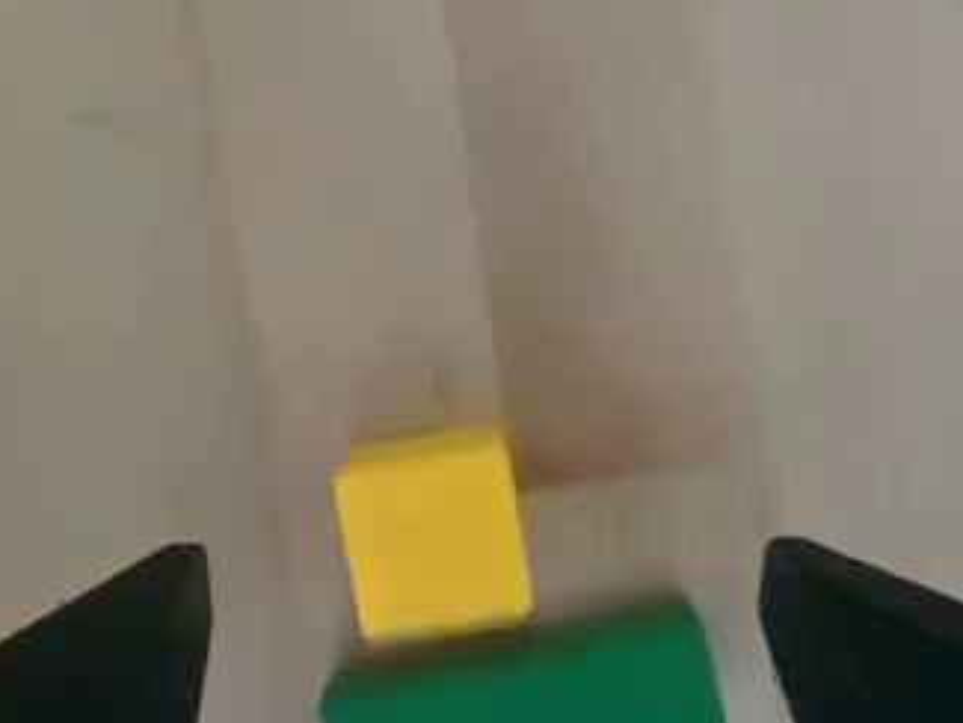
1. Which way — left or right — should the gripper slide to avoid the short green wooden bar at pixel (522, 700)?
left
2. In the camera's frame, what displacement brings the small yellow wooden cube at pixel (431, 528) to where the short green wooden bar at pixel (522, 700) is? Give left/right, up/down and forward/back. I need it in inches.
right 0.7; down 1.3; forward 0.5
